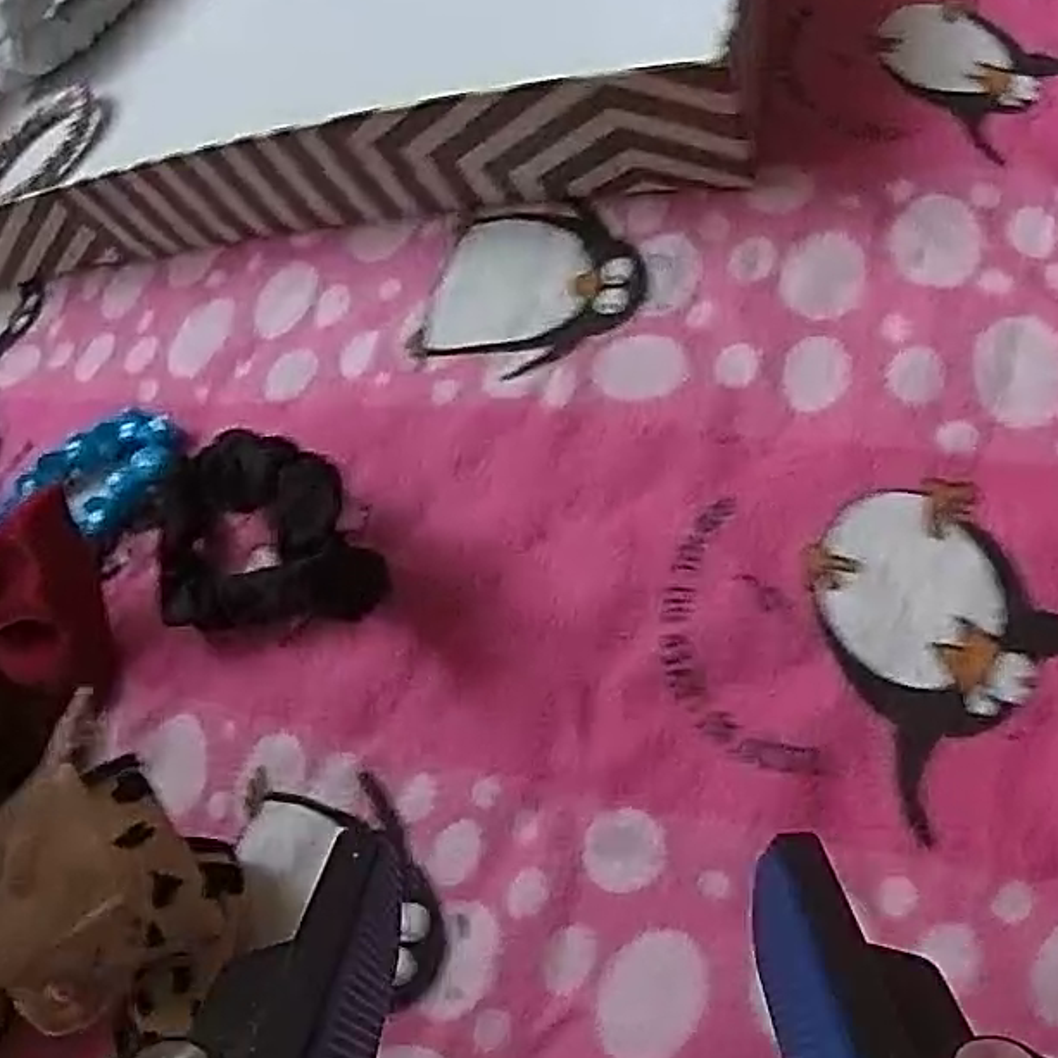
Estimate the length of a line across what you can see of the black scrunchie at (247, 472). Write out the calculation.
Actual span: about 3.6 cm
Edges: (263, 436), (278, 622)
Apparent span = sqrt((278 - 263)^2 + (622 - 436)^2) = 187 px
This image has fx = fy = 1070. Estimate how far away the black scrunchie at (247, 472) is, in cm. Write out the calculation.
Distance from the camera = focal length * actual span / apparent span = 1070 * 3.6 / 187 = 20.6 cm
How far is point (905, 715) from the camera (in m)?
0.160
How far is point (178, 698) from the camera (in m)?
0.209
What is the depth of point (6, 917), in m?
0.159
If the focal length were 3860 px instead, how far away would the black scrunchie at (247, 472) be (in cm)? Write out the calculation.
Distance from the camera = focal length * actual span / apparent span = 3860 * 3.6 / 187 = 74.3 cm
